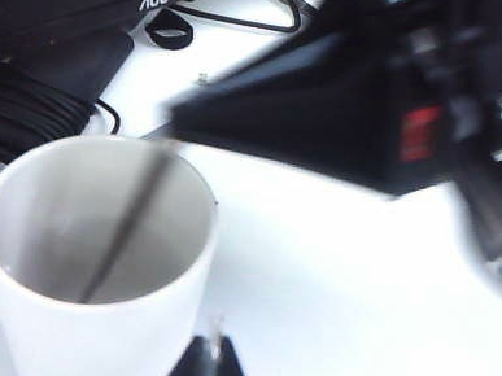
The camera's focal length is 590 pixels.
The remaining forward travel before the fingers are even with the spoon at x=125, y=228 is 14 cm.
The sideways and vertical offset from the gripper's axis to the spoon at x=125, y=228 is 6 cm to the left and 9 cm down.
